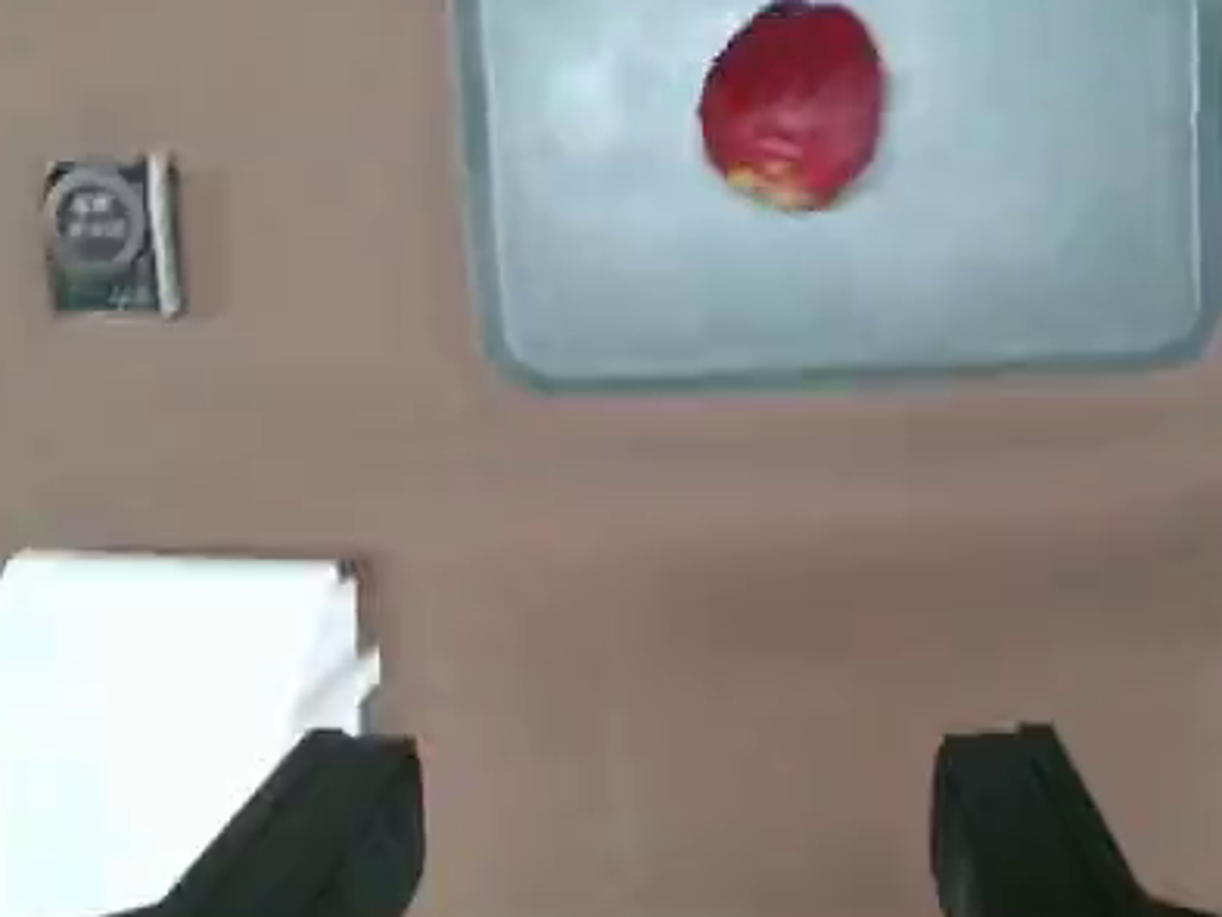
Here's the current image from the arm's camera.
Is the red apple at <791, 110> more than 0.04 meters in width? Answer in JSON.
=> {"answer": true}
